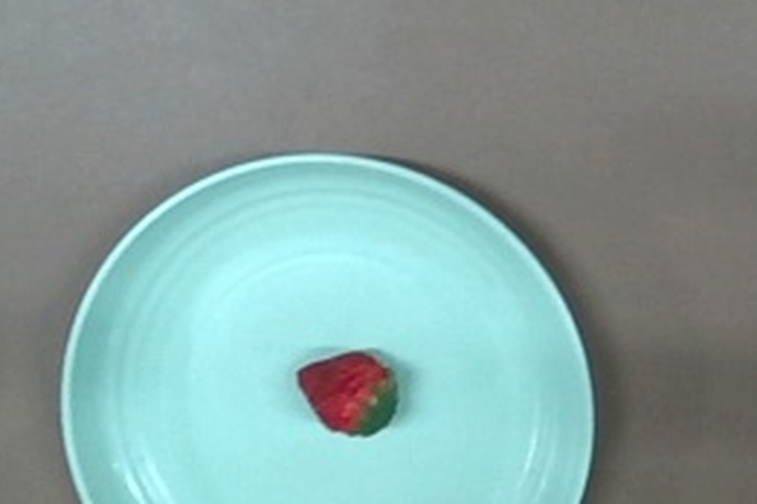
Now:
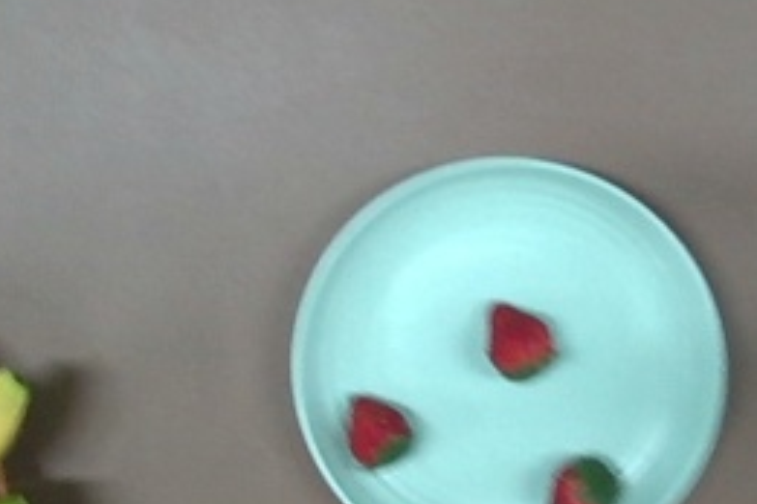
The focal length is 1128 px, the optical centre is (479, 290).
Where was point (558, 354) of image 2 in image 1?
[395, 399]
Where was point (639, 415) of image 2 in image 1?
[492, 477]
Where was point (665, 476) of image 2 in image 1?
out of view
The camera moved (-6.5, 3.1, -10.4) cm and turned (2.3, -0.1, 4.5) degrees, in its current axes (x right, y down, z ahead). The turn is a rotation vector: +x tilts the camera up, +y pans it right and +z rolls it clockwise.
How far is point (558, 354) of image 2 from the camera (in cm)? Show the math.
Same point in image 1: (395, 399)
Lens distortion: small
Without the rotation = (395, 399) rotated by (-2.3, 0.1, -4.5) degrees = (407, 451)
Shift in x = 407 - 558 = -151 px
Pixels from centre = 407 - 479 = -72 px
Depth = (focal length * move right - pixels from centre * move ahead) / shift = (1128 * (-6.5) - (-72) * (-10.4)) / (-151) = (-7332 - 748.8) / (-151) = -8080.8 / (-151) = 53.5 cm
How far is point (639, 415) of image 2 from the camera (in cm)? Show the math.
Same point in image 1: (492, 477)
Lens distortion: small
Without the rotation = (492, 477) rotated by (-2.3, 0.1, -4.5) degrees = (511, 522)
Shift in x = 511 - 639 = -128 px
Pixels from centre = 511 - 479 = 32 px
Depth = (focal length * move right - pixels from centre * move ahead) / shift = (1128 * (-6.5) - 32 * (-10.4)) / (-128) = (-7332 - (-332.8)) / (-128) = -6999.2 / (-128) = 54.7 cm
